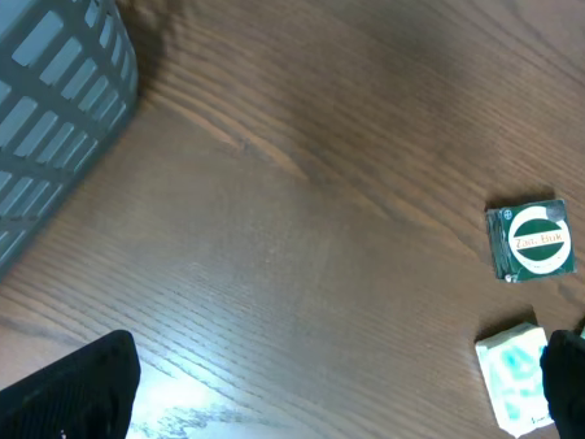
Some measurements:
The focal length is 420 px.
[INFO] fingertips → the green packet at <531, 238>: 29.8 cm.
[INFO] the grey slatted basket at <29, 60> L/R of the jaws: Left.
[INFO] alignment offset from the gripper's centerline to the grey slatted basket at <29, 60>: 13.3 cm to the left; 4.9 cm up.
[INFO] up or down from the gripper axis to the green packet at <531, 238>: Down.
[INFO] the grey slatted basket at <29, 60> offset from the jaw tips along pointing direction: 12.0 cm.
